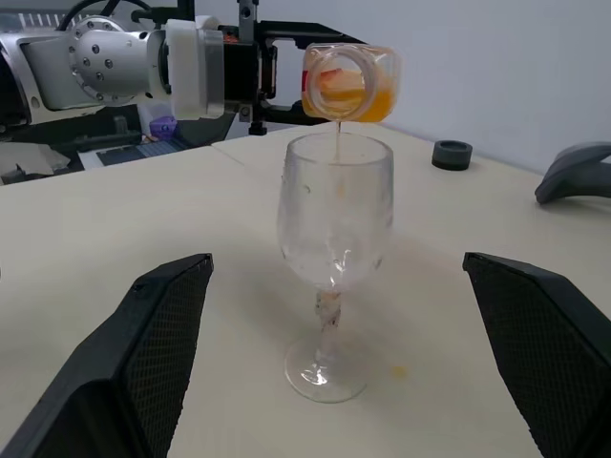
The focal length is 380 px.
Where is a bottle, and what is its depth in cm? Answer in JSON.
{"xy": [348, 80], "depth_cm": 21.7}
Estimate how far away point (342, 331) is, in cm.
31.9
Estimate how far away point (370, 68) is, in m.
0.213
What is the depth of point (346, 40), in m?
0.243
